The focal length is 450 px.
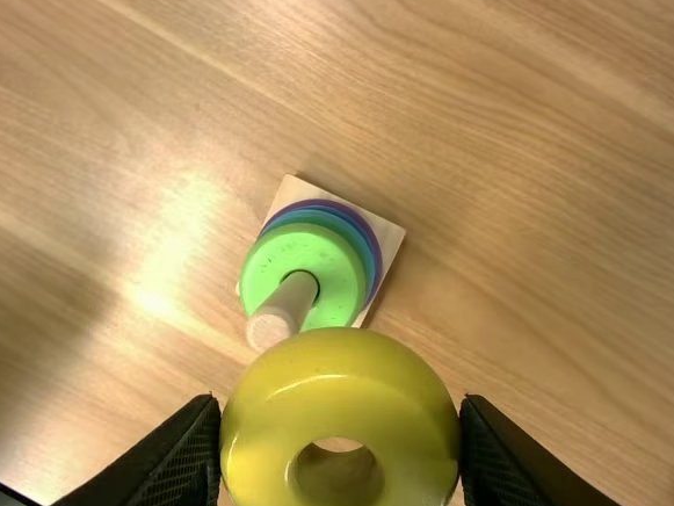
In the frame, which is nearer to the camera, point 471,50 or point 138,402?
point 471,50

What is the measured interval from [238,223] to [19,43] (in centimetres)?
18.6

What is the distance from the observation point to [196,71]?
293 mm

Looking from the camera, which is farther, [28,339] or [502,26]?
[28,339]

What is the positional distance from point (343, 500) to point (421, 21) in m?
0.280

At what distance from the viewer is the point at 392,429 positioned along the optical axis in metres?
0.083

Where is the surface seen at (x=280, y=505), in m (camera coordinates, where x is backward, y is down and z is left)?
(-0.089, 0.050, 0.011)

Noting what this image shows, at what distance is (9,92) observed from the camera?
0.982 ft

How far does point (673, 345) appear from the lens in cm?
30.0

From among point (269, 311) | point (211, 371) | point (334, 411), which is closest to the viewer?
point (334, 411)

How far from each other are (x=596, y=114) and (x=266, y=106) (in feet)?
0.698

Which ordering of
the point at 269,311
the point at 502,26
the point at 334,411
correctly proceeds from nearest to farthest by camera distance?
the point at 334,411, the point at 269,311, the point at 502,26

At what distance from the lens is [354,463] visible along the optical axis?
3.96 inches

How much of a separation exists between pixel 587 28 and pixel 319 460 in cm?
30.6

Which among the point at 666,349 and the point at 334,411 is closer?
the point at 334,411

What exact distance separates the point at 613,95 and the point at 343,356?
0.290 m

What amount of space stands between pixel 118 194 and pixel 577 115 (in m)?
0.306

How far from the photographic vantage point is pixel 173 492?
73 mm

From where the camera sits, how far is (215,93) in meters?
0.294

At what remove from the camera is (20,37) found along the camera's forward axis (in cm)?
29.5

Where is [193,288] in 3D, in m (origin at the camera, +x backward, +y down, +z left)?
(-0.309, 0.024, 0.099)

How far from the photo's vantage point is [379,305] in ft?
1.001

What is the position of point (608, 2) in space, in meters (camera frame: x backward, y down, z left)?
(-0.277, -0.156, -0.169)
